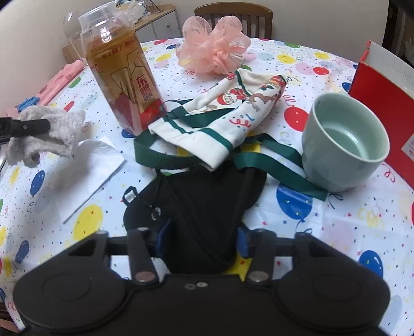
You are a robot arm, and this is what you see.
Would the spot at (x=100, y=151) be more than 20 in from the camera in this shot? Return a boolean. False
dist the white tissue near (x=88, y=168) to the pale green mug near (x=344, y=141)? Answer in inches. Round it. Approx. 13 in.
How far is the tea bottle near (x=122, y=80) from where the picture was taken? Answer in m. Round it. Approx. 0.18 m.
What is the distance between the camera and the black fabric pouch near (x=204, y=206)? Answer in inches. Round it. Approx. 7 in.
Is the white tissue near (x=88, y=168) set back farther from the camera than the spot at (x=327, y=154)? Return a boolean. True
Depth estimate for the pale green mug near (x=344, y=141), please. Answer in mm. Approx. 178 mm.
